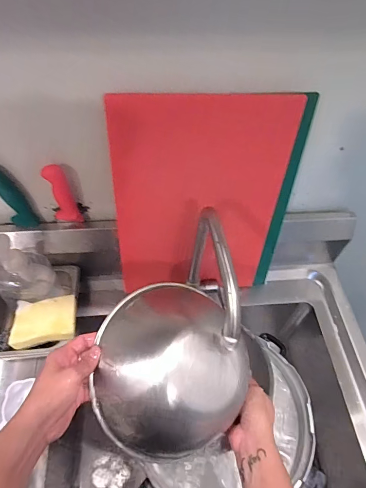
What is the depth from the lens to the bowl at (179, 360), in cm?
44.5
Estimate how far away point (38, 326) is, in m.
0.553
